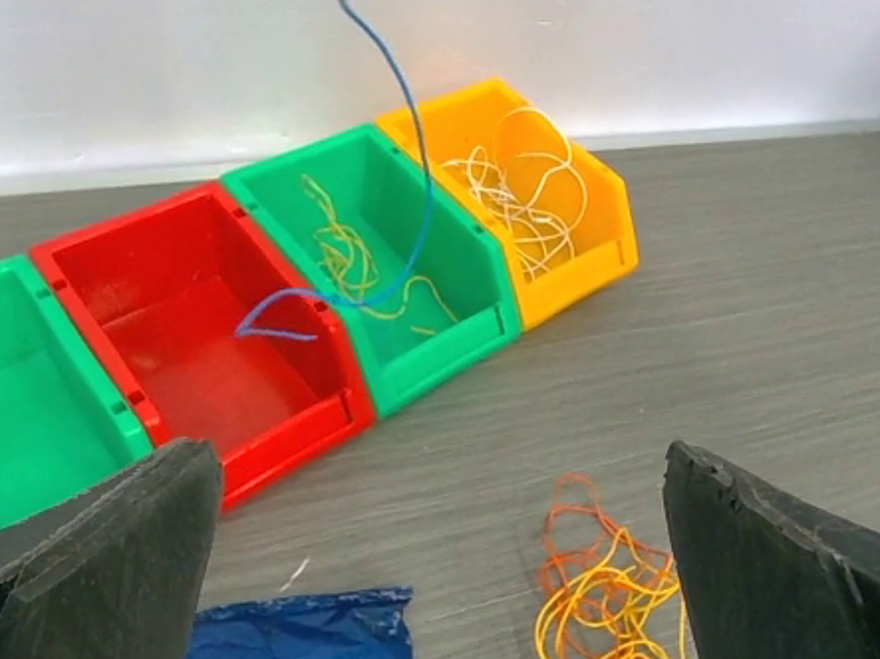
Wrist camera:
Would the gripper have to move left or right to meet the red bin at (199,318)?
left
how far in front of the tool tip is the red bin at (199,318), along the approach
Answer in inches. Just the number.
11.0
